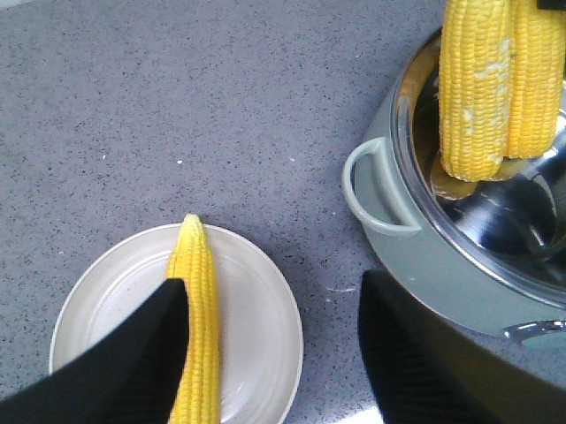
- If I pad the canvas so the pot at 476,249 ends up centred, which side needs the extra padding, right or left?
= right
- Which side of centre, right or left, is the only one the pot at 476,249 is absent from?
= left
